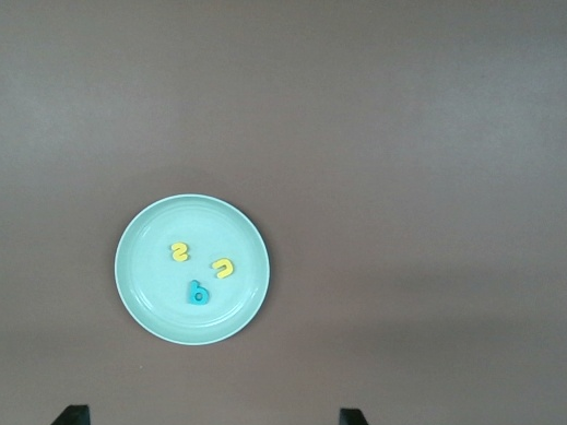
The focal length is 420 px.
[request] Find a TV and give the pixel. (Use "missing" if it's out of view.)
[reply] missing
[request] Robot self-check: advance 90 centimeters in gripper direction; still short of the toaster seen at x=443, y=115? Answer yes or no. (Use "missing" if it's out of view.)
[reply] missing
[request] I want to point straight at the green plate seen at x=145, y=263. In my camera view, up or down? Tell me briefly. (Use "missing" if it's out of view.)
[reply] Up, in the camera frame.
